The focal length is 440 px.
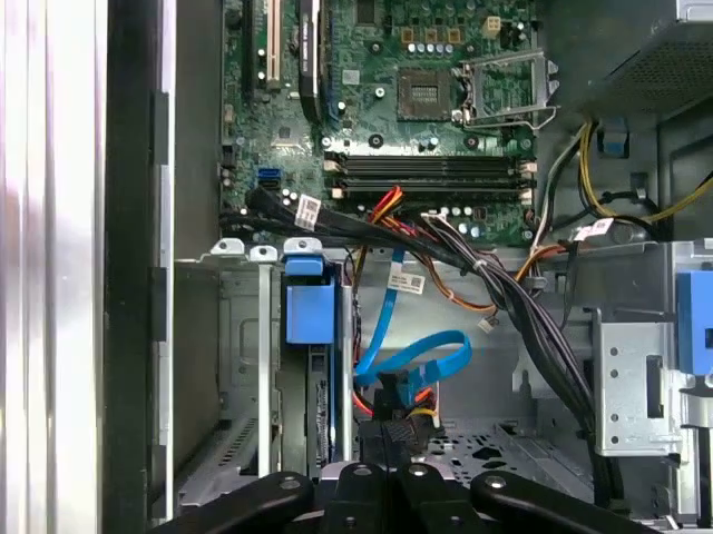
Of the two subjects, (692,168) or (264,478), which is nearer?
(264,478)

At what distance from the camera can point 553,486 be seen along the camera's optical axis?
0.245 m

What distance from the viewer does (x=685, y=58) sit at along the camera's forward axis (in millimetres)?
245

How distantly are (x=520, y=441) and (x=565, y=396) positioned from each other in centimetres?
12.0

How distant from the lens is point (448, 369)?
207 millimetres

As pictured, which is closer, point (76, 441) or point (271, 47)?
point (271, 47)

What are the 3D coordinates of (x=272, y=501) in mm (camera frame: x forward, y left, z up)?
(100, 19, -52)

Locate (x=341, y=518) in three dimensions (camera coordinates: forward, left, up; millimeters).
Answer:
(89, 3, -50)

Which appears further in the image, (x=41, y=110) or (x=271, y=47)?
(x=41, y=110)

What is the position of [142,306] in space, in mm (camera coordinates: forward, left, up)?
(184, 88, -15)

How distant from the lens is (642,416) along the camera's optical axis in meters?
0.200

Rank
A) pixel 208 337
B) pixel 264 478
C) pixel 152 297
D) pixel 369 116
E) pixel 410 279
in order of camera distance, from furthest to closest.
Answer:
pixel 369 116 > pixel 208 337 > pixel 410 279 > pixel 152 297 > pixel 264 478

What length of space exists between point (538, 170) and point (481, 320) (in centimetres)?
13.0

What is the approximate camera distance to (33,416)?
355mm

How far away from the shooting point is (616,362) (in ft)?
0.656

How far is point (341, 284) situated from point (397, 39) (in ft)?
0.781

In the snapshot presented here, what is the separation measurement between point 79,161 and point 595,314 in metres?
0.400

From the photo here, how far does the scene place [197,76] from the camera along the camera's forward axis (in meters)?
0.281

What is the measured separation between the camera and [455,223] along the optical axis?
34.3 centimetres

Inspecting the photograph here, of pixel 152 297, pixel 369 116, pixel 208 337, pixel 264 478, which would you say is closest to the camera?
pixel 264 478

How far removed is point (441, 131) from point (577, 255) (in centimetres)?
14.3

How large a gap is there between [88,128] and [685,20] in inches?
16.03

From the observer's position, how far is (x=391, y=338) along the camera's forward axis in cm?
35.9
